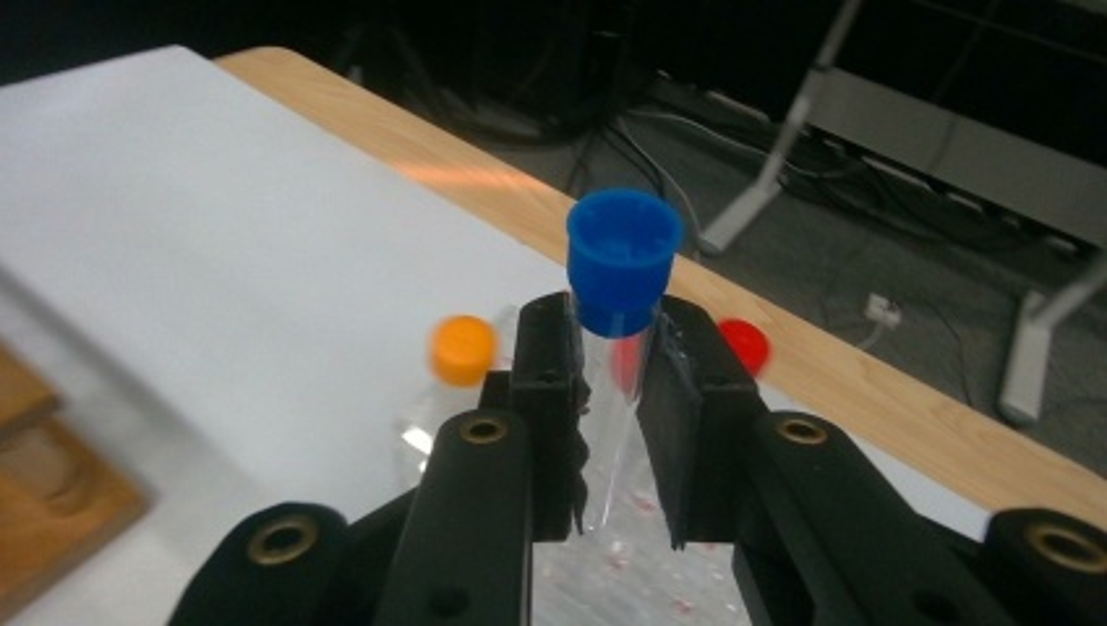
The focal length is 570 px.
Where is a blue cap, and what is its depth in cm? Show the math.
Pixel: (625, 223)
Endpoints: (623, 191), (623, 335)
Size in pixels = 335 - 191 = 144 px
Actual size: about 1.9 cm
Distance = focal length * actual size / size in pixels = 570 * 1.9 / 144 = 7.5 cm
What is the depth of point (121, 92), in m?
0.454
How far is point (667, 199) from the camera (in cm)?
160.1
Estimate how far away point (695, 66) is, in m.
2.043
